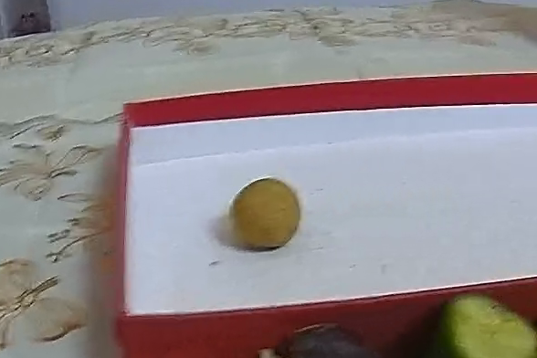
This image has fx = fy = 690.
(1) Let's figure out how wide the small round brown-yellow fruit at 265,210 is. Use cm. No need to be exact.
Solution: 3 cm
